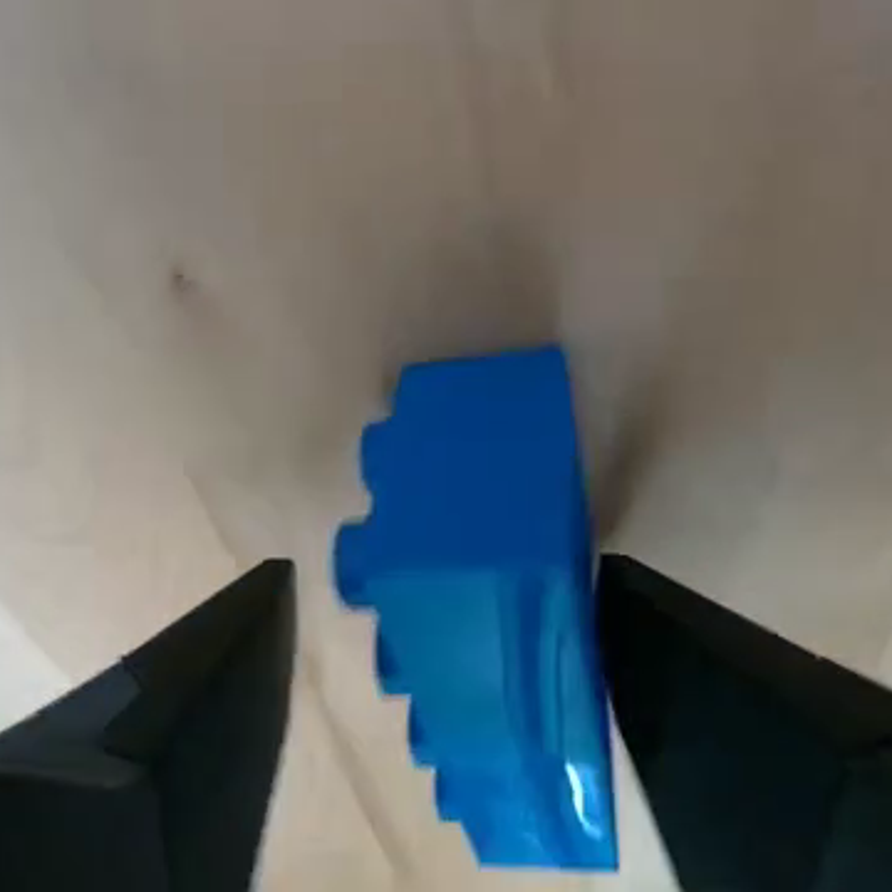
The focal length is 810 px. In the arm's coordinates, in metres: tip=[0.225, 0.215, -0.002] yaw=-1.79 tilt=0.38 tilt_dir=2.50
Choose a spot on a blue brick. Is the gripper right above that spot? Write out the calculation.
Blue brick: at (474, 618)
Where the gripper would land: (462, 593)
Error right in the image ≈ 0.002 m
Error up in the image ≈ 0.023 m, ignoring height (the point only appears below the landing spot because of the viewpoint)
Image right, in the arm's axes = (cos(yaw), sin(yaw)) = (cos(-1.79), sin(-1.79)) = (-0.217, -0.976)
Image up, in the arm's axes = (-sin(yaw), cos(yaw)) = (0.976, -0.217)
Move = error right × image right + error up × image up = 0.002 × (-0.217, -0.976) + 0.023 × (0.976, -0.217) = (0.022, -0.007) m
Target = tip + move = (0.225, 0.215) + (0.022, -0.007) = (0.247, 0.208) m
Distance to move = √(0.022² + (-0.007)²) = 0.023 m
Lined up (within 0.02 m)? 0.023 ≥ 0.02, so no
